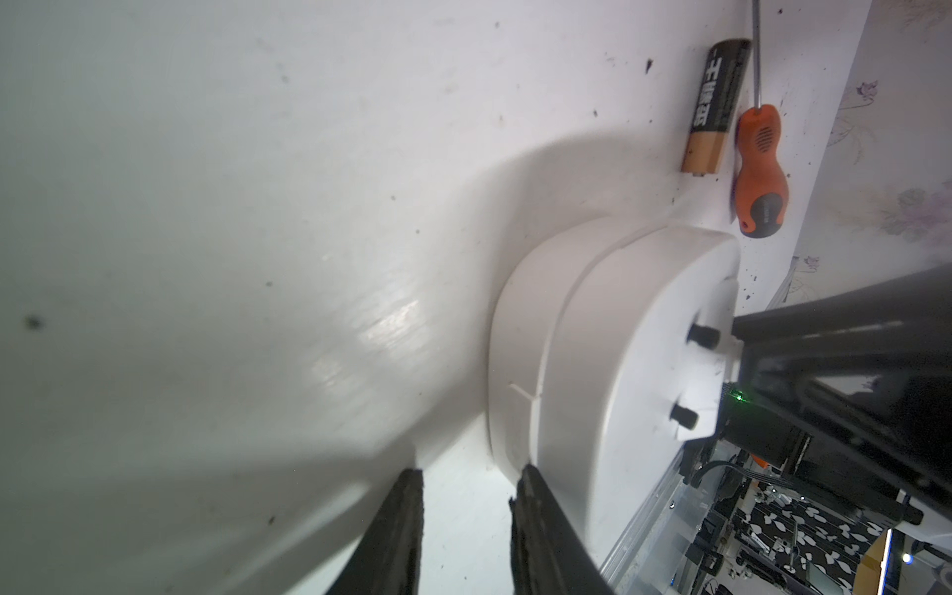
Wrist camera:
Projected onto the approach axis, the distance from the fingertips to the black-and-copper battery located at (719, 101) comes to 0.10 meters.
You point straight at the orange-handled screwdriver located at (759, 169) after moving 0.17 meters right and 0.06 meters up.
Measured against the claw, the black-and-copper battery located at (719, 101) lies right.
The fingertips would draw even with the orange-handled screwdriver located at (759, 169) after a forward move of 0.14 meters.
